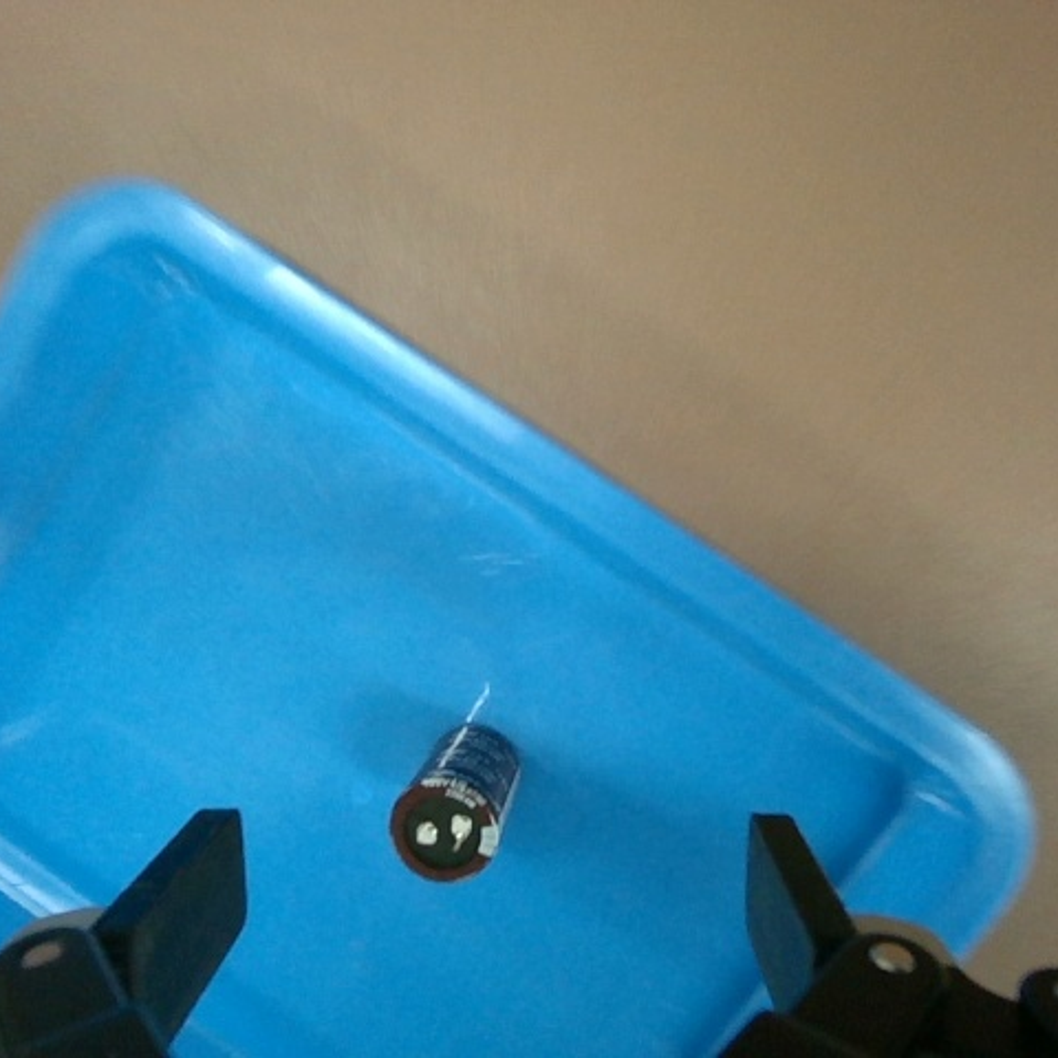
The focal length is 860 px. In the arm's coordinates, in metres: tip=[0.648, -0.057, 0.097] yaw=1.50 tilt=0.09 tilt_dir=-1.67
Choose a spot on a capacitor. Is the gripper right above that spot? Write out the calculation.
Capacitor: at (450, 810)
Where the gripper would land: (547, 709)
Gap right in the picture ≈ -0.021 m
Gap up in the picture ≈ -0.014 m
Picture right, in the arm's axes = (cos(yaw), sin(yaw)) = (cos(1.50), sin(1.50)) = (0.071, 0.997)
Picture up, in the arm's axes = (-sin(yaw), cos(yaw)) = (-0.997, 0.071)
Move = gap right * picture right + gap up * picture up = -0.021 * (0.071, 0.997) + (-0.014) * (-0.997, 0.071) = (0.012, -0.022) m
Target = tip + move = (0.648, -0.057) + (0.012, -0.022) = (0.660, -0.079) m
Distance to move = sqrt(0.012^2 + (-0.022)^2) = 0.025 m
Lined up (within 0.02 m)? 0.025 >= 0.02, so no
